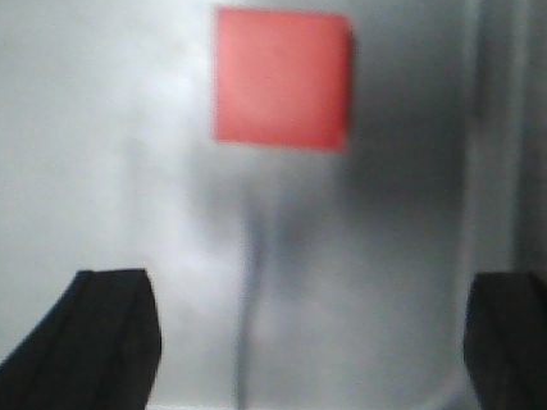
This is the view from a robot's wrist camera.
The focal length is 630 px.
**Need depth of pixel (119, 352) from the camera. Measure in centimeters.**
9.8 cm.

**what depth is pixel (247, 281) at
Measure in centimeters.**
21.3 cm.

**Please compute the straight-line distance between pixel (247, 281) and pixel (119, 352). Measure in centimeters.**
11.6 cm.

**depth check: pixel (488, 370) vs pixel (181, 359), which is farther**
Pixel (181, 359).

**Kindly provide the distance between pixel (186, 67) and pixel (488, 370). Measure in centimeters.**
13.4 cm.

